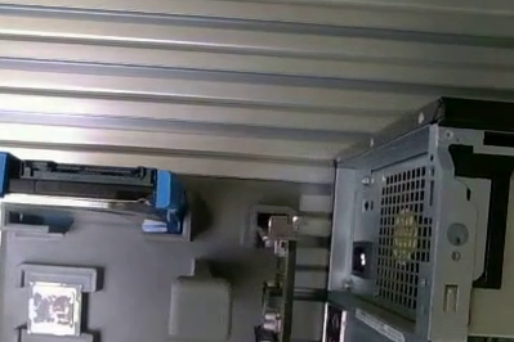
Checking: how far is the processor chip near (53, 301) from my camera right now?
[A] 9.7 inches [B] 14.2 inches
B
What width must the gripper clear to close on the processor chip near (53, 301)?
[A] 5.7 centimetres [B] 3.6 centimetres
B
